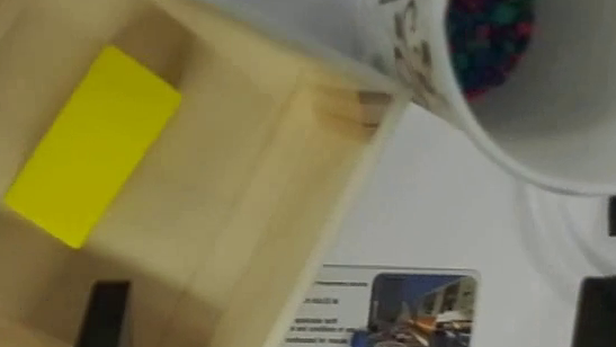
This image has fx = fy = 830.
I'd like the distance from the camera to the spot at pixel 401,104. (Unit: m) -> Close to 0.238 meters.
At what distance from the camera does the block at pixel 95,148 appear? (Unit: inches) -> Roughly 9.9 inches.
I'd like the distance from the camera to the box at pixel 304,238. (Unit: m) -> 0.253 meters or so.
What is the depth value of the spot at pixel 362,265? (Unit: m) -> It's roughly 0.308 meters from the lens.
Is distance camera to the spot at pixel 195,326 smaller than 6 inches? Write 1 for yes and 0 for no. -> 0
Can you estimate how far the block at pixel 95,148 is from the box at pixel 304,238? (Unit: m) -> Looks like 0.071 meters.
